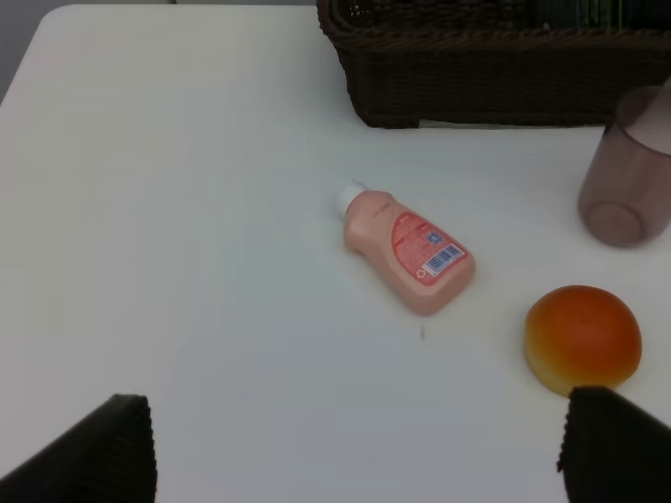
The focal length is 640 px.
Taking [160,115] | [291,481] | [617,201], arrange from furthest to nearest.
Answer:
[160,115], [617,201], [291,481]

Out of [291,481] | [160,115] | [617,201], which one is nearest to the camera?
[291,481]

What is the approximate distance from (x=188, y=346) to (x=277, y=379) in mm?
63

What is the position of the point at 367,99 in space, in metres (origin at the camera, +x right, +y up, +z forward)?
(0.027, 0.119, 0.509)

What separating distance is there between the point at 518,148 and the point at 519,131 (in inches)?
0.77

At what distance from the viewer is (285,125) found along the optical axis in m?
0.54

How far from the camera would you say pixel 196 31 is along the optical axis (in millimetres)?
611

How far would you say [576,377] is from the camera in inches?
14.30

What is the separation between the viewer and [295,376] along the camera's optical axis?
15.65 inches

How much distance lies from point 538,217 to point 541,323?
118 millimetres

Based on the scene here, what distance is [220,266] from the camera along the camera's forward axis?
1.471 feet

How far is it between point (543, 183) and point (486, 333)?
145mm

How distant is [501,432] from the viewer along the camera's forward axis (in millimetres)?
375

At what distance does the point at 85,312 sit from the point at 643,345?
362mm

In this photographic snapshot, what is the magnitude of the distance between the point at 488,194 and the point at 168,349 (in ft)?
0.85

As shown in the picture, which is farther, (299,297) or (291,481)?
(299,297)

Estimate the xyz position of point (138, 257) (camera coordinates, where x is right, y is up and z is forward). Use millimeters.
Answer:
(-138, -6, 454)

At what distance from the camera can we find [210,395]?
1.282 feet

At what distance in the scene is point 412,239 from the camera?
422 millimetres

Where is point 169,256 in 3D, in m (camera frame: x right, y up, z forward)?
(-0.117, -0.006, 0.454)

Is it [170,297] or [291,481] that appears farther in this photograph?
[170,297]

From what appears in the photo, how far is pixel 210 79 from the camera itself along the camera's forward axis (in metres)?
0.57
